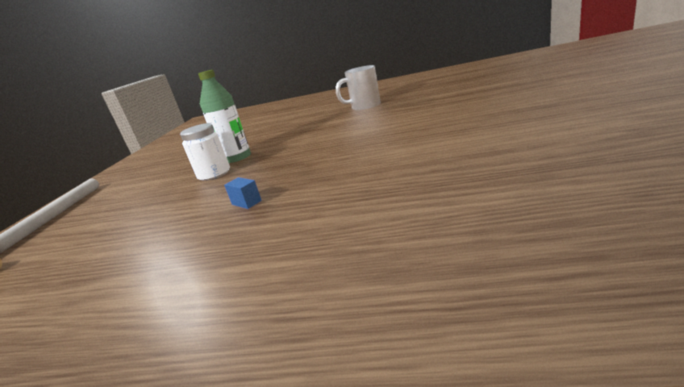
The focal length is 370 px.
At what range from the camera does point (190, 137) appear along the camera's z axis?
0.67 m

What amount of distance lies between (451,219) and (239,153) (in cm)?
51.1

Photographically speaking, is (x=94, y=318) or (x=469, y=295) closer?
(x=469, y=295)

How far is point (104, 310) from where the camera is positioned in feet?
1.30

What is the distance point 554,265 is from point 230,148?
63.2cm

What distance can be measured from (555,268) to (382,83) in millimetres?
993

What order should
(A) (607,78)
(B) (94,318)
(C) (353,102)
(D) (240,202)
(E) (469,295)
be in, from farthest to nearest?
(C) (353,102), (A) (607,78), (D) (240,202), (B) (94,318), (E) (469,295)

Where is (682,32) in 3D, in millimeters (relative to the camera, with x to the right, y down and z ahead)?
(889, -420, 955)

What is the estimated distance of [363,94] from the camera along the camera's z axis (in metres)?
0.93

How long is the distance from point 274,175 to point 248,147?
17.5 centimetres

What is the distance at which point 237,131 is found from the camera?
0.76 metres

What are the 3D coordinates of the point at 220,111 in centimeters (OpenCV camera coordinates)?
(-24.3, -16.4, 73.2)

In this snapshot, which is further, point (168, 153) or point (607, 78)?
point (168, 153)

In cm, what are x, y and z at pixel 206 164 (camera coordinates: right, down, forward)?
(-25.5, -5.5, 68.6)

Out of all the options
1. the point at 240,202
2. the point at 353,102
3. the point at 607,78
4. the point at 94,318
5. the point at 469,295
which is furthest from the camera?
the point at 353,102

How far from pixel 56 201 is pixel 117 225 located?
21.5cm

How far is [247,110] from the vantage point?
1.29m

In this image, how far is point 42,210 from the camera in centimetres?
67.8

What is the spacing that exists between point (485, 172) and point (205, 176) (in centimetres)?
49.7

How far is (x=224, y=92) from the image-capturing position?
0.74 metres

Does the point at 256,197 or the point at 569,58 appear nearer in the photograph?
the point at 256,197

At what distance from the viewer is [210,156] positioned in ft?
2.25

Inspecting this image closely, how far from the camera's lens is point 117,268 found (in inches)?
18.58
